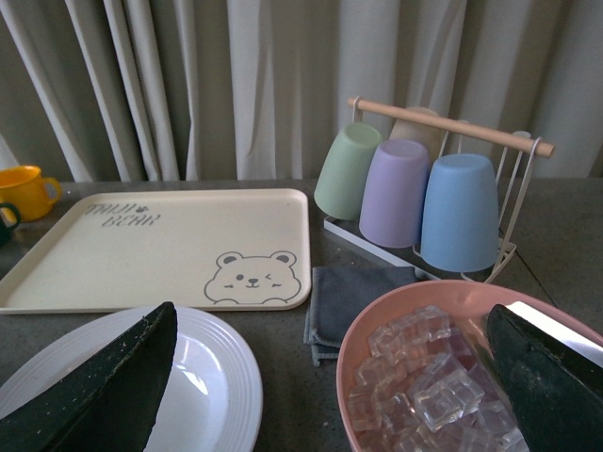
approach-axis distance from the gripper tips to the plate located at x=210, y=410 (centimetres): 12
the plate located at x=210, y=410 side relative to gripper (left/right): left
approach-axis distance from the gripper tips to the cup rack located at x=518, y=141 (centimetres): 29
L/R offset from the fingertips to the cup rack (centimetres; count right as positive): 21
